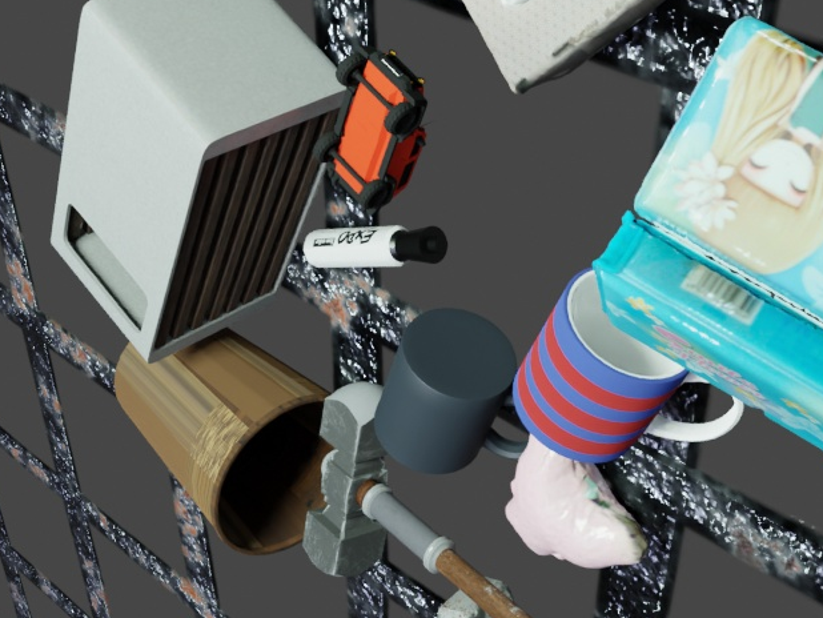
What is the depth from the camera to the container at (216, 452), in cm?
91.5
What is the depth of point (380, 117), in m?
0.675
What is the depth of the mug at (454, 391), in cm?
75.0
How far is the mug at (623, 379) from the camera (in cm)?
63.9
